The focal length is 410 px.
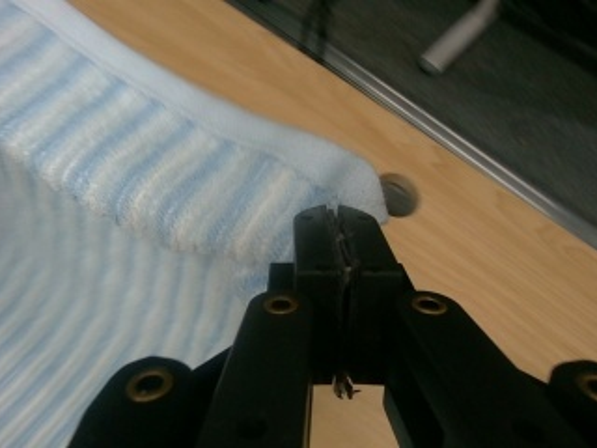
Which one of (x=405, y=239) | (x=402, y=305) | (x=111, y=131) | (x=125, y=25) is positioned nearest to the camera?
(x=402, y=305)

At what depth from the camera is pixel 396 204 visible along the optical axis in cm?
39.0

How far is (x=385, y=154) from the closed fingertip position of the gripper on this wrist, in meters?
0.320

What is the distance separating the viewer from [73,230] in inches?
12.03

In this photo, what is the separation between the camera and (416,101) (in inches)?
58.91

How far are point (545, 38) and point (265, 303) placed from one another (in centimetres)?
217.4

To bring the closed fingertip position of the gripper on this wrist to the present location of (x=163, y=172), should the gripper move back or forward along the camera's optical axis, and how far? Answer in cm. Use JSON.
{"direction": "forward", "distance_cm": 4.4}

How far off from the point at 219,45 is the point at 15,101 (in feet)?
1.023

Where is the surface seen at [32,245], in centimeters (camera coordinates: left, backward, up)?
(20.7, -31.0, -1.7)

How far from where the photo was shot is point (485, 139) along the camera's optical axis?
4.843 feet

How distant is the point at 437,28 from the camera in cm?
168.4

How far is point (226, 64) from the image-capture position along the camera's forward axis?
16.90 inches

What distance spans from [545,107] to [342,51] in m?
0.827

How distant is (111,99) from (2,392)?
9.22 inches

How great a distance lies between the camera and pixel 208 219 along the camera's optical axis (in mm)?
146

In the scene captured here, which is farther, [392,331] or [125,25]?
[125,25]

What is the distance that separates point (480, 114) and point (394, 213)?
1339 mm

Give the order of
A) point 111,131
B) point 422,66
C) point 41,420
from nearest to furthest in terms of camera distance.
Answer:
point 111,131 < point 41,420 < point 422,66

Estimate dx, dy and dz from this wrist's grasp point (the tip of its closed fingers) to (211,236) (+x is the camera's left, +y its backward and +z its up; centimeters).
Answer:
(3.8, -3.2, 0.2)

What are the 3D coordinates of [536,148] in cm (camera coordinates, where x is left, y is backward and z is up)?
(-87.3, -149.9, 27.8)

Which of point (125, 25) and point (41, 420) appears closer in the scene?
point (41, 420)

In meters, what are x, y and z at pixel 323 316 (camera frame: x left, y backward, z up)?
(-0.005, -0.080, -0.018)

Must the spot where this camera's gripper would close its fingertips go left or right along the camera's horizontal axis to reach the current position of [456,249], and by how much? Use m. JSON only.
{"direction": "right", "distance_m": 0.140}

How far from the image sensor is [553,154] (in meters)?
1.500

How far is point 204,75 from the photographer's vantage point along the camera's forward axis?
1.371 feet

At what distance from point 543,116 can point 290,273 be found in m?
1.809

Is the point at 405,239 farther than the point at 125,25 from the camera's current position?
No
